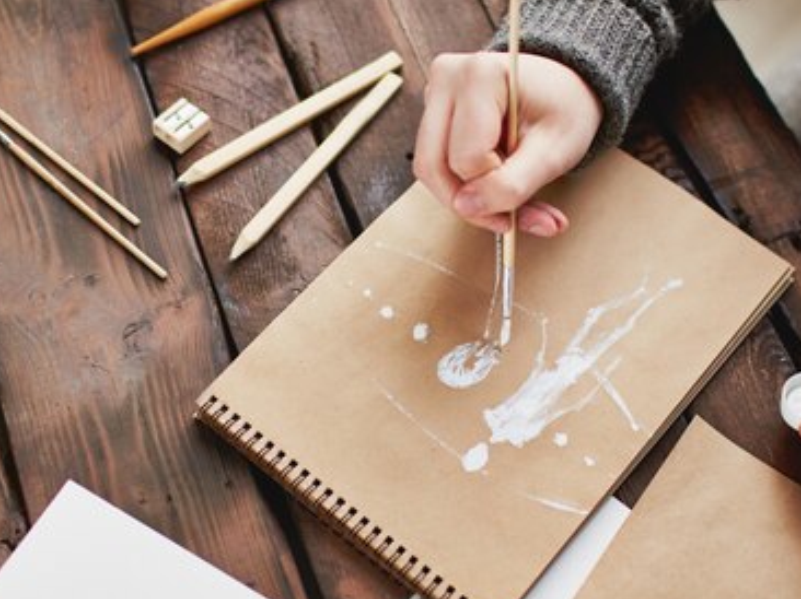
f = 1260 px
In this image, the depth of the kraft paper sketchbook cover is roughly 617 mm.
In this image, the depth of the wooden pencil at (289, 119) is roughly 677 mm.
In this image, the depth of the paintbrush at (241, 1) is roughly 701 mm.
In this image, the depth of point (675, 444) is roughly 628 mm.
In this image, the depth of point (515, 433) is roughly 610 mm.
